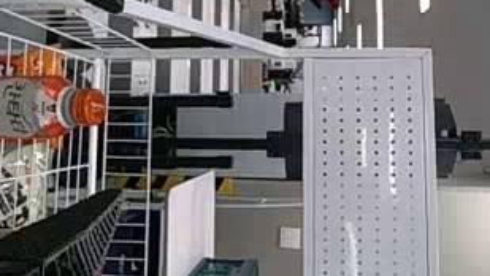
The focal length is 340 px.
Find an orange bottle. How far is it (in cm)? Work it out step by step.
Pixel: (29, 107)
Edge pixels: (39, 76), (39, 137)
Size in the image = 137 - 76 = 61 px
Real size ≈ 5.9 cm
Distance = focal length × real size / size in the image = 340 × 5.9 / 61 = 32.9 cm
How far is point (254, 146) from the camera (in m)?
1.42
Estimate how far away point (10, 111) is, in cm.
32.3
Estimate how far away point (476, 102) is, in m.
2.81
